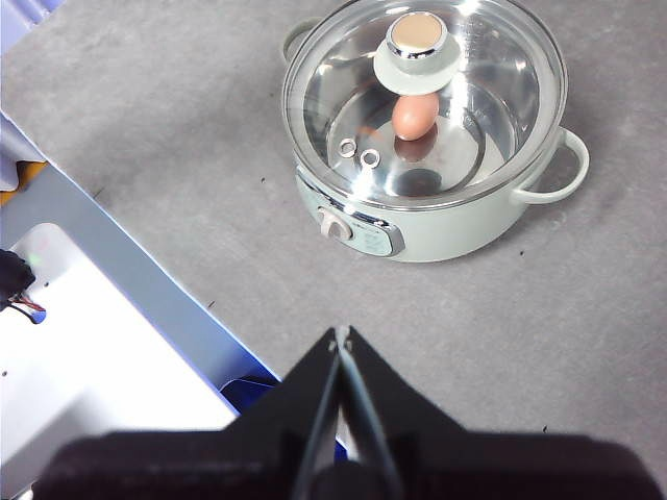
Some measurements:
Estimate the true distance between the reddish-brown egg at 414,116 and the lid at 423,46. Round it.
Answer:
11 centimetres
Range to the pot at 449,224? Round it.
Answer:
38 centimetres
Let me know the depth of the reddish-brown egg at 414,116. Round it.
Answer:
45 centimetres
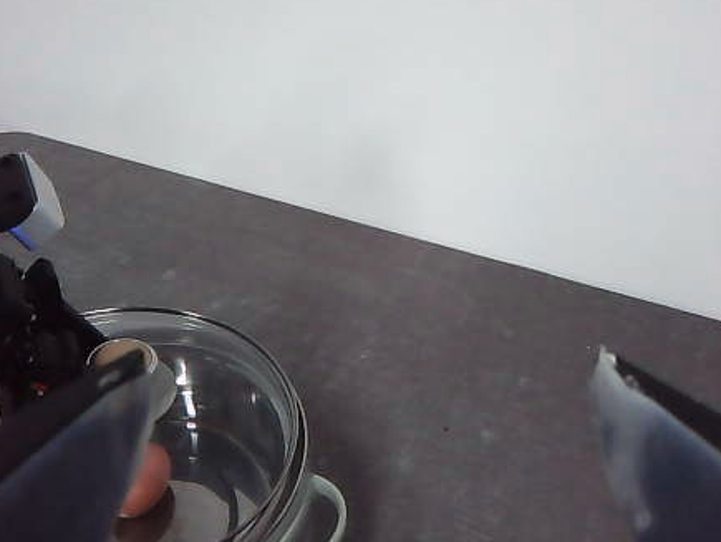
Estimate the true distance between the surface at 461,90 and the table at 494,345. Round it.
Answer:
29 centimetres
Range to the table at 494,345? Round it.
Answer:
82 centimetres
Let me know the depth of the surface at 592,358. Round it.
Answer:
81 centimetres
